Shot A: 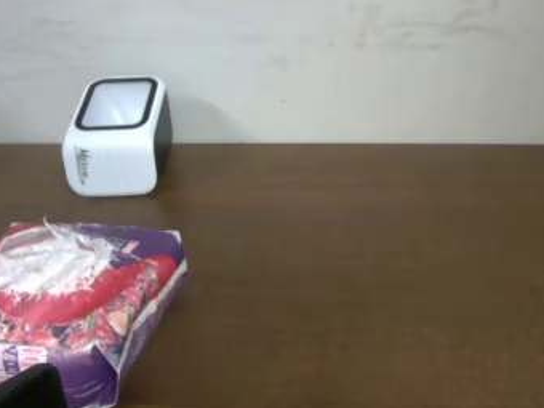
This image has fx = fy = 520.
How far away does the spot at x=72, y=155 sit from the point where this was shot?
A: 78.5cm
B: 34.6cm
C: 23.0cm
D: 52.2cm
D

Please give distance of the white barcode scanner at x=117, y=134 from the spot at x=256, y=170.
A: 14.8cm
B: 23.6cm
A

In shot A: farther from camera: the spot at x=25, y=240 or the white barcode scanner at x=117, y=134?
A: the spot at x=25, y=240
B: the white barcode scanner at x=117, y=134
B

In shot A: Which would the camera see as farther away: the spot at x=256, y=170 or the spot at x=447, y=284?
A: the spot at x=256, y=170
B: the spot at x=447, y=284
A

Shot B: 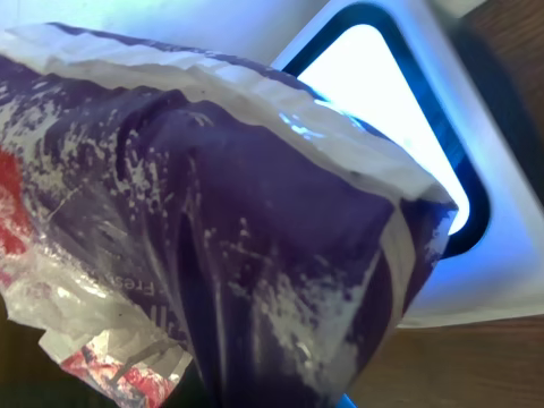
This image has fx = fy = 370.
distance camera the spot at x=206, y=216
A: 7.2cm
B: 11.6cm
A

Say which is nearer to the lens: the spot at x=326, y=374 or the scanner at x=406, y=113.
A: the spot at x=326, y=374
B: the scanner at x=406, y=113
A

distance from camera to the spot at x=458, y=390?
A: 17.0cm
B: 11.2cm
A

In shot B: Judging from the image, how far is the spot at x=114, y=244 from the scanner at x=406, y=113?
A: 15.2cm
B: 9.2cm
B

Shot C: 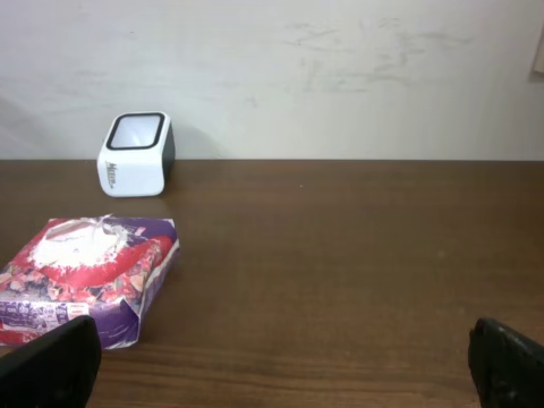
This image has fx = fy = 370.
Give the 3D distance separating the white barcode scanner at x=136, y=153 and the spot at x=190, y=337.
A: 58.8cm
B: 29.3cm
B

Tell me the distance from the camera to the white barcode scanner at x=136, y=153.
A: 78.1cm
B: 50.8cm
B

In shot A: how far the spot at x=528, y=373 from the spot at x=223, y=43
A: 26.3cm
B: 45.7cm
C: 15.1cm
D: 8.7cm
B

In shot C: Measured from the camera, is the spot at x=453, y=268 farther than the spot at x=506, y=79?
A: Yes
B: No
B

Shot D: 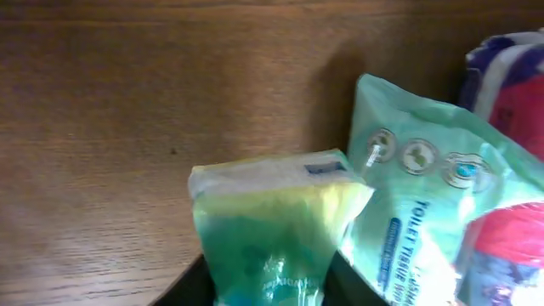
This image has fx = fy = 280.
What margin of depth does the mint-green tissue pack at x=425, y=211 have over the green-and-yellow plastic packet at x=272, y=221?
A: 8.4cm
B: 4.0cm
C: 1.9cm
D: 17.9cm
B

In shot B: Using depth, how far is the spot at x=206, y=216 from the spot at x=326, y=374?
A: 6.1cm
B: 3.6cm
B

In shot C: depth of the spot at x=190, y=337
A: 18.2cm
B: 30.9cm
B

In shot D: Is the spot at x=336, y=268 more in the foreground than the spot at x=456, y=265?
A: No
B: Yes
B

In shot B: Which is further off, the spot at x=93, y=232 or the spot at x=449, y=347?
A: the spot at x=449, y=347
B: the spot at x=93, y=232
A

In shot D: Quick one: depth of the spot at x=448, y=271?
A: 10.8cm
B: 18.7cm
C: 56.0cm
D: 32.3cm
A

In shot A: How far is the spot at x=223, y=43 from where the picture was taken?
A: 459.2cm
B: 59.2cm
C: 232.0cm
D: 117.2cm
B

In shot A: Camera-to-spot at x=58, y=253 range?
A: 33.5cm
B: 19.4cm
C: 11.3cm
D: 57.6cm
A

